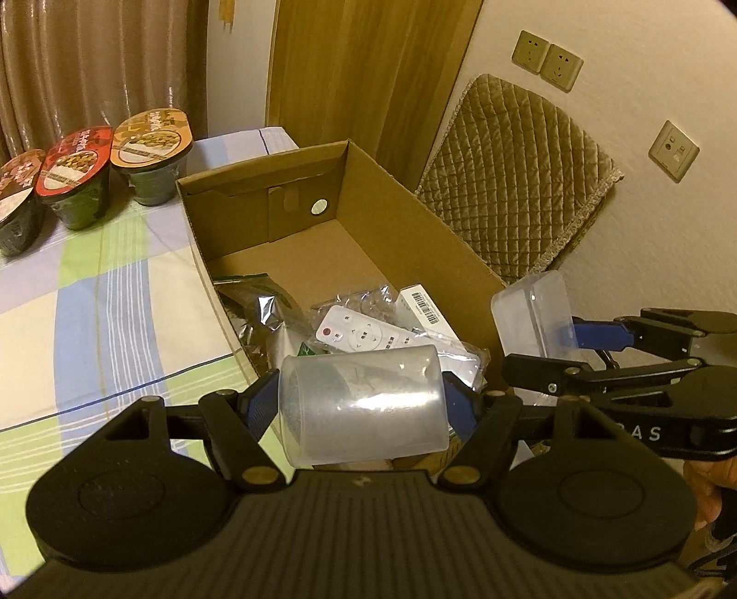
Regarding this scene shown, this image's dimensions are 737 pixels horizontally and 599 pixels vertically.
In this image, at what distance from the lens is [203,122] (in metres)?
1.238

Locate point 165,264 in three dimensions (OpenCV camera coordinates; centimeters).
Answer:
(-24.7, -3.7, 37.8)

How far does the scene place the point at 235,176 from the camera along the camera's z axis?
0.323 m

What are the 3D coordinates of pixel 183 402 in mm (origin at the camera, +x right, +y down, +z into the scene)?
(-173, 105, 288)

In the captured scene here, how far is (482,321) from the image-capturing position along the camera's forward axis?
31.0 cm

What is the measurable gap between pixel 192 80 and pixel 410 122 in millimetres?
940

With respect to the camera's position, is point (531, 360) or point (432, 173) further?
point (432, 173)

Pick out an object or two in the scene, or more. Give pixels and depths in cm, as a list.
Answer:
- remote (368,336): 29.5 cm
- cardboard box (414,216): 34.1 cm
- plastic cup (363,406): 12.6 cm

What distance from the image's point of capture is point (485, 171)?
71.9 centimetres

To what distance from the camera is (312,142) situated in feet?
2.323

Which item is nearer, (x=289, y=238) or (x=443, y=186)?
(x=289, y=238)

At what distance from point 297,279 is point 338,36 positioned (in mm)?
497

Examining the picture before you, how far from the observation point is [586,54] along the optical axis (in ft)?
1.467

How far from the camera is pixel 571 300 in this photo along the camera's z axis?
0.702 meters

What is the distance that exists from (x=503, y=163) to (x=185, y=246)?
0.646m

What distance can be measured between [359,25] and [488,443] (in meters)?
0.723

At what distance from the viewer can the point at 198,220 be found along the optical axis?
0.336 metres

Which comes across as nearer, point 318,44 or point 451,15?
point 318,44
